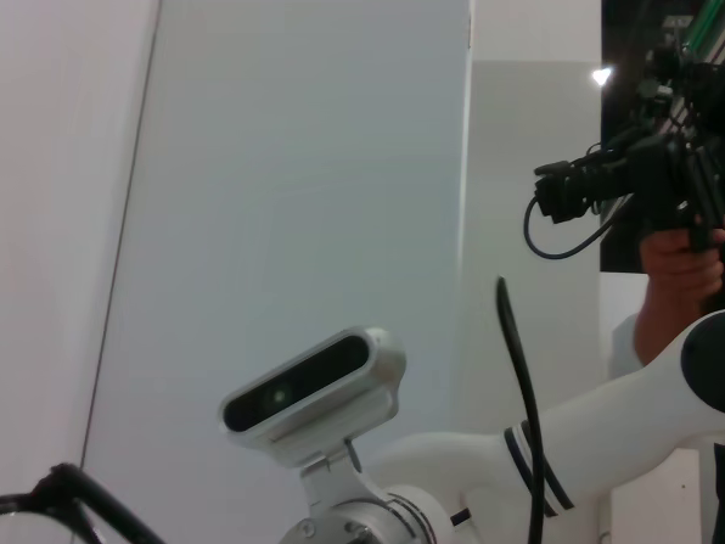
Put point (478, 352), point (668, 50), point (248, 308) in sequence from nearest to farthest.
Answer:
point (248, 308) < point (668, 50) < point (478, 352)

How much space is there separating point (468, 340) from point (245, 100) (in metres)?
1.187

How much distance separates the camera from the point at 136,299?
33.21 inches

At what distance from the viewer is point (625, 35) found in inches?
215.89

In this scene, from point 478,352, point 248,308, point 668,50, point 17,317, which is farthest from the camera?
point 478,352

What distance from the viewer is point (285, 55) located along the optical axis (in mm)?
889

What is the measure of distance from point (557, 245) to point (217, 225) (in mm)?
1314

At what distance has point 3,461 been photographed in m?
0.670

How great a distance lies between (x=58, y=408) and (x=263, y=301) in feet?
0.774

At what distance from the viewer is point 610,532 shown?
1.824 m

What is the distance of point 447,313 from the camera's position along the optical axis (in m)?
0.815

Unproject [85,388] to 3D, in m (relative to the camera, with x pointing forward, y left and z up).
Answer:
(0.806, 0.300, -0.127)

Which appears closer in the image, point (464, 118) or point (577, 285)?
point (464, 118)

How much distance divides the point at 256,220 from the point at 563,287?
1.279m

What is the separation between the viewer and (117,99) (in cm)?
83.8

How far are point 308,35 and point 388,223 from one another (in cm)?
25.2

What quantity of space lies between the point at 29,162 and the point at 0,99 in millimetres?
66

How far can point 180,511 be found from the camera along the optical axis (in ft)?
2.584

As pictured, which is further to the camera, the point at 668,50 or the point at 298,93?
the point at 668,50

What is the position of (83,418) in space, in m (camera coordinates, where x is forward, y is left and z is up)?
(0.803, 0.302, -0.158)

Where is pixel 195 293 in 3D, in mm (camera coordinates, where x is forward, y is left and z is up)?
(839, 190, -25)

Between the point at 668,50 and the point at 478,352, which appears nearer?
the point at 668,50

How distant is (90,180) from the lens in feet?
2.599
